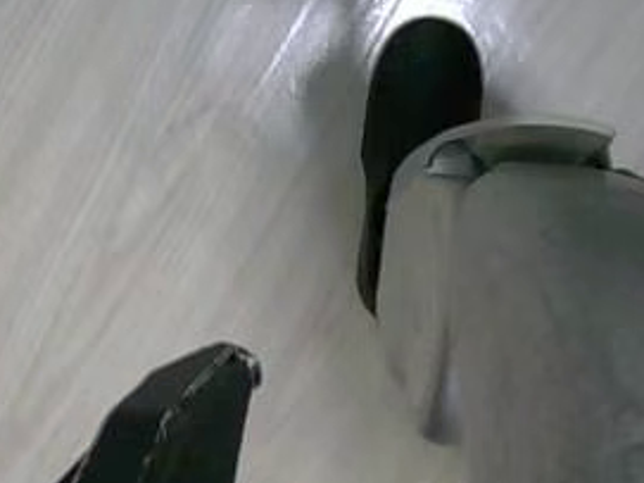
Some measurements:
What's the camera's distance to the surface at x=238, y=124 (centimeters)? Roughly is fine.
Somewhere near 62 centimeters.

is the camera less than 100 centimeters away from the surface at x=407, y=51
Yep.

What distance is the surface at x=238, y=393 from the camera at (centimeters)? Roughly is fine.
That's 11 centimeters.

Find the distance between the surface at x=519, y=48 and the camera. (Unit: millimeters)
Estimated at 593 millimeters.

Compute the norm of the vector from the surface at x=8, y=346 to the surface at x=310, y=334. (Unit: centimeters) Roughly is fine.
About 19 centimeters.

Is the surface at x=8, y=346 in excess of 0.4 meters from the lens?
Yep.

